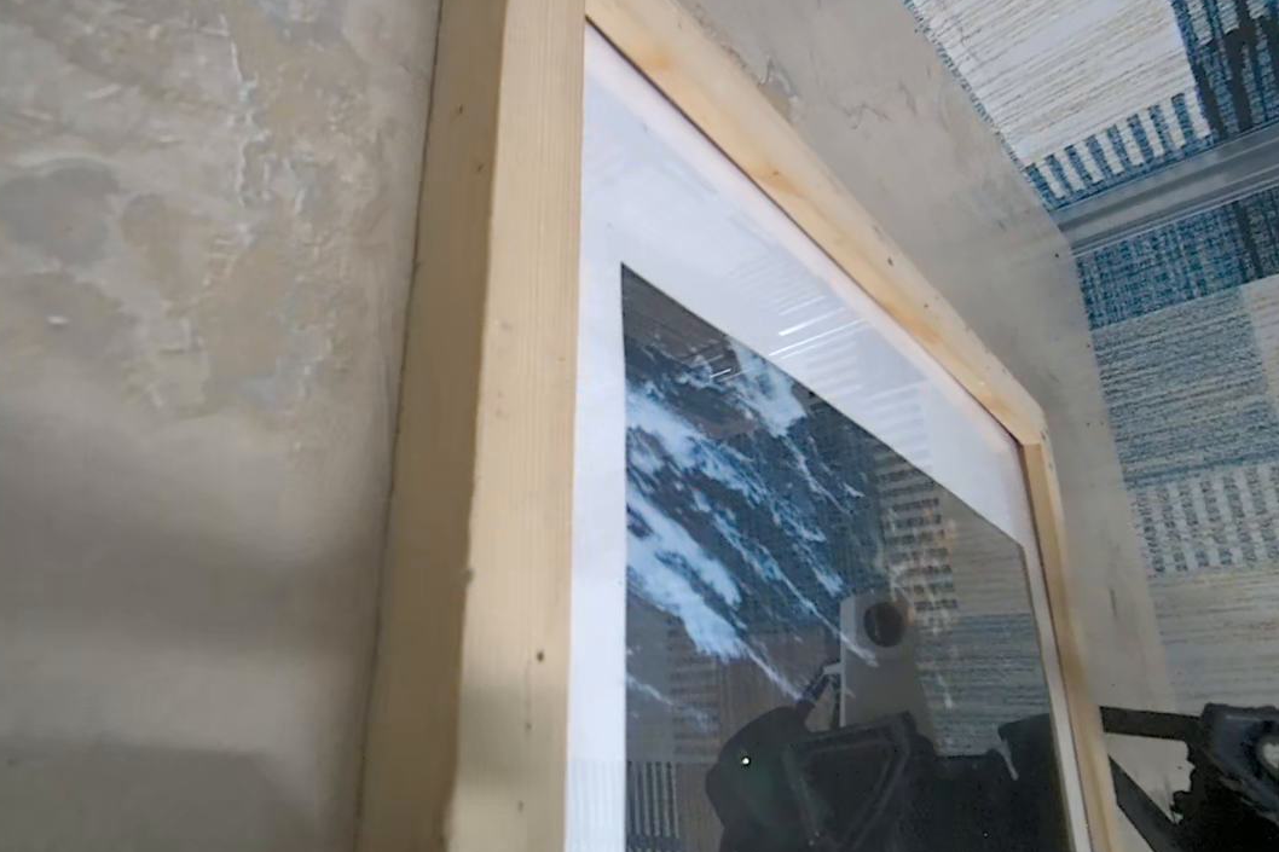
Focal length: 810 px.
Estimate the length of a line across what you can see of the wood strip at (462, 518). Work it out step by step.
Actual span ≈ 2.7 cm
Endpoints: (391, 516), (569, 521)
Apparent span = √((569 − 391)² + (521 − 516)²) = 178 px
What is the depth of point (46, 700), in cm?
8.8
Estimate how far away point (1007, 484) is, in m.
0.343
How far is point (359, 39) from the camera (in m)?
0.143
